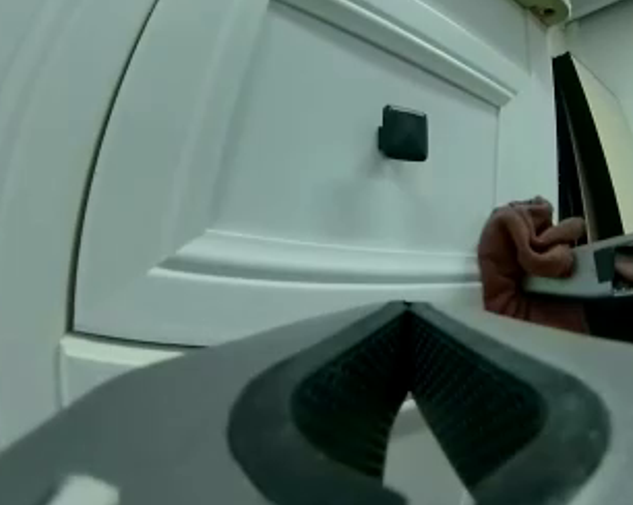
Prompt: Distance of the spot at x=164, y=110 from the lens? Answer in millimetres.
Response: 124

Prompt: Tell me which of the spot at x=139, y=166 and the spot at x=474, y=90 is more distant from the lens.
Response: spot at x=474, y=90

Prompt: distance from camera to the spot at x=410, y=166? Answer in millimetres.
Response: 180

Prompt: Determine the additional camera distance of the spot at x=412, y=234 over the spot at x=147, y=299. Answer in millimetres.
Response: 52

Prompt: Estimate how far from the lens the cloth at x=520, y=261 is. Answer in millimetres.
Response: 168

